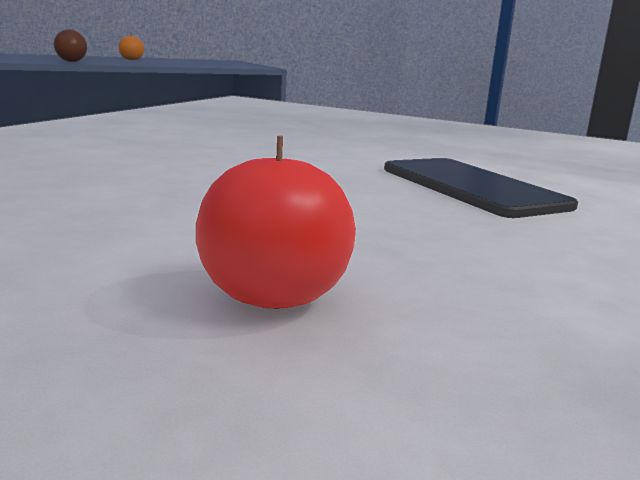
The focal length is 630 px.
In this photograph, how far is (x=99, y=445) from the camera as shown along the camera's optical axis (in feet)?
0.581

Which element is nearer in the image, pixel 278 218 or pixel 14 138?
pixel 278 218

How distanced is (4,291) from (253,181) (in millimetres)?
121

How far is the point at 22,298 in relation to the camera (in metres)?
0.263

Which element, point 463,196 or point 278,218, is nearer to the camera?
point 278,218

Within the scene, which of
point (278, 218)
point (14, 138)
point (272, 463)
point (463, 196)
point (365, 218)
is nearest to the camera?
point (272, 463)

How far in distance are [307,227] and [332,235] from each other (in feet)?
0.040

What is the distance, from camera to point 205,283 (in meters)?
0.290

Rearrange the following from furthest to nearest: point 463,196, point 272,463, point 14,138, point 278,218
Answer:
point 14,138, point 463,196, point 278,218, point 272,463

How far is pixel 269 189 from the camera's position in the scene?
0.239 metres

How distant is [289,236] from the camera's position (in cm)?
23.5

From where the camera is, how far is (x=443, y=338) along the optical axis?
25.3 centimetres

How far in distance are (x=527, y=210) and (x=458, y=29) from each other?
9.518 feet

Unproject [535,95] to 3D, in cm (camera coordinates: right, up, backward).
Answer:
(121.3, 81.3, -352.3)

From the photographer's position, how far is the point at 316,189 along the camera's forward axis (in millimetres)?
245

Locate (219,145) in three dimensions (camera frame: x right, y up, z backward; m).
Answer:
(-0.098, 0.092, -0.612)

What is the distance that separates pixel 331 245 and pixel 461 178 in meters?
0.282

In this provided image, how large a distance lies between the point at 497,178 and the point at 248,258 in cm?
32.5

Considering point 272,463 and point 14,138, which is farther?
point 14,138

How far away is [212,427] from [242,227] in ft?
0.255

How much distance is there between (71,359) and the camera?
22.0cm

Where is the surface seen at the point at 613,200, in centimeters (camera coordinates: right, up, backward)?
(23.3, 3.1, -49.6)

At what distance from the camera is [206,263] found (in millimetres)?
253
